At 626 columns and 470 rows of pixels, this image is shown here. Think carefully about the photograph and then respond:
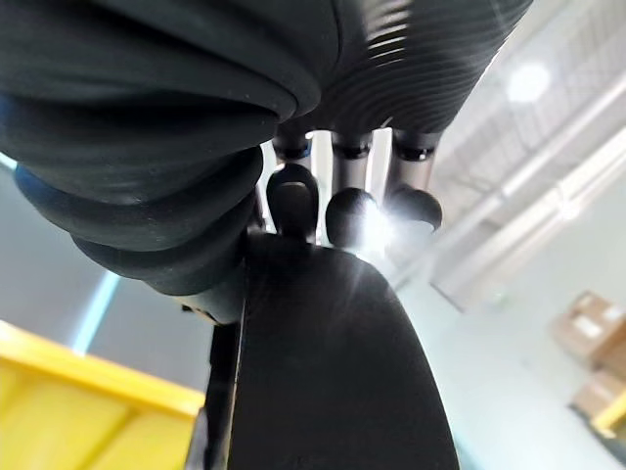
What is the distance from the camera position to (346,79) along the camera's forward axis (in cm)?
7.7

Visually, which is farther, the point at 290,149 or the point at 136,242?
the point at 290,149

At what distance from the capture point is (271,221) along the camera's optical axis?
0.392ft

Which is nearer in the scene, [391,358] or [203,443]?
[391,358]

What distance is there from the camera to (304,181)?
0.371 ft

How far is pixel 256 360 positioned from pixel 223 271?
0.099 feet

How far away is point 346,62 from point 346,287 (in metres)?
0.059

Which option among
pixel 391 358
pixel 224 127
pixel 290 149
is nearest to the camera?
pixel 224 127

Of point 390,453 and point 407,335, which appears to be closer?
point 390,453

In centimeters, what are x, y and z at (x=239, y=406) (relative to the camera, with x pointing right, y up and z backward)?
(-1.4, -3.3, -6.2)

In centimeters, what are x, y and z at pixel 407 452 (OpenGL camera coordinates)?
(2.2, -4.4, -6.3)

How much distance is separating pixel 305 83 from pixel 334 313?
5.7cm

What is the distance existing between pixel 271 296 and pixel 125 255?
3.7 centimetres

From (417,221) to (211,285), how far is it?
0.080 meters

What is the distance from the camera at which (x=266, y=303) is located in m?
0.080

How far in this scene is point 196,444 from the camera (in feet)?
0.410

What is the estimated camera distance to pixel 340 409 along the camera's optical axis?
6.4 centimetres

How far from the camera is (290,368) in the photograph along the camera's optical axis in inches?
2.68

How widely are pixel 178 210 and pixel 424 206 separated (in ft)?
0.302

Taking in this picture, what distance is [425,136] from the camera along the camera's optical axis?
10.3 centimetres

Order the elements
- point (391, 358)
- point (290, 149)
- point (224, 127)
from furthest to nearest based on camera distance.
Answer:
1. point (290, 149)
2. point (391, 358)
3. point (224, 127)

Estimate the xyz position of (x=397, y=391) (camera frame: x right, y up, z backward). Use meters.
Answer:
(0.022, -0.034, -0.070)

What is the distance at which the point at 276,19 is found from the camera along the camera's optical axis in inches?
1.94
